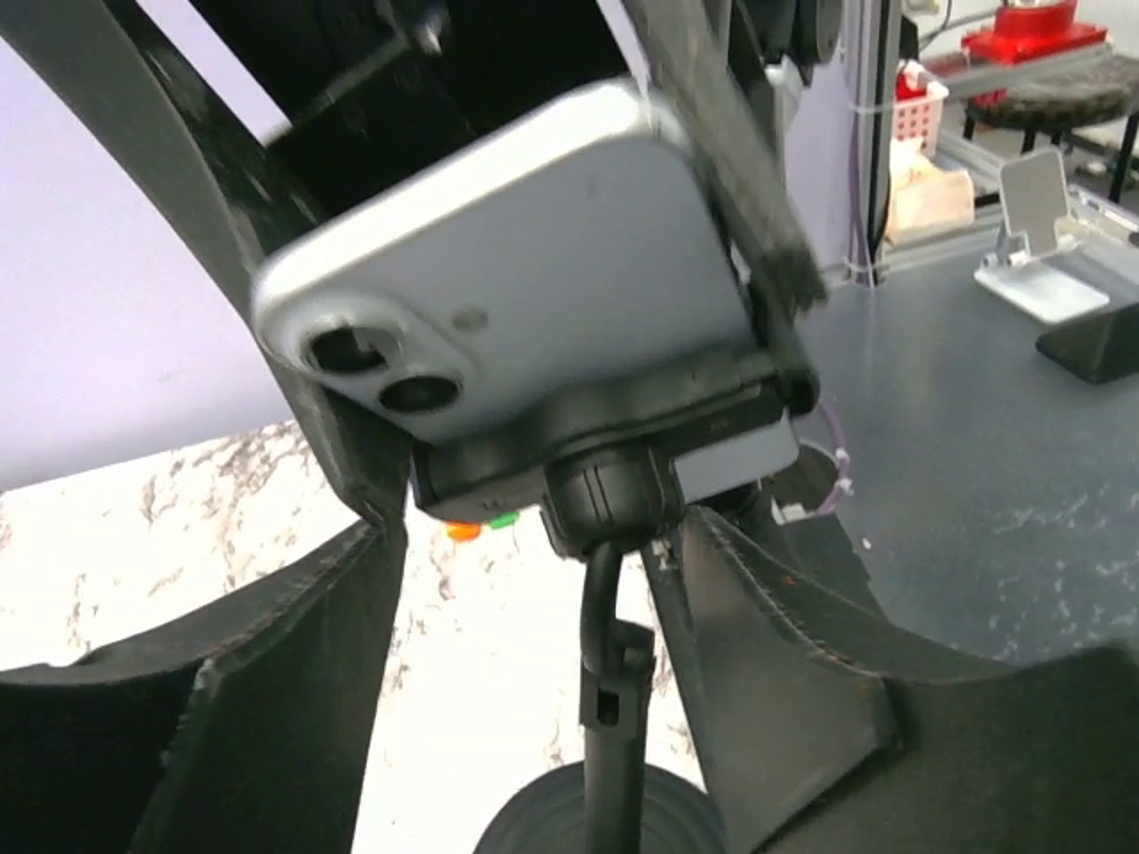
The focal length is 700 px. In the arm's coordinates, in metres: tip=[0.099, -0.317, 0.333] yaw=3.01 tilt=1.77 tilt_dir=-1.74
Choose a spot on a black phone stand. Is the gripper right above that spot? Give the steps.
Black phone stand: pixel (614, 712)
Spot straight below the gripper: (543, 524)
Error right in the picture: about 0.006 m
Error up in the picture: about -0.018 m
Picture right, in the arm's axes = (cos(yaw), sin(yaw)) = (cos(3.01), sin(3.01)) = (-0.991, 0.131)
Picture up, in the arm's axes = (-sin(yaw), cos(yaw)) = (-0.131, -0.991)
Move = error right * picture right + error up * picture up = 0.006 * (-0.991, 0.131) + (-0.018) * (-0.131, -0.991) = (-0.004, 0.019) m
Goal = tip + move = (0.099, -0.317) + (-0.004, 0.019) = (0.095, -0.298) m
Length of the move = sqrt((-0.004)^2 + 0.019^2) = 0.019 m
Lined up (within 0.02 m)? 0.019 < 0.02, so yes
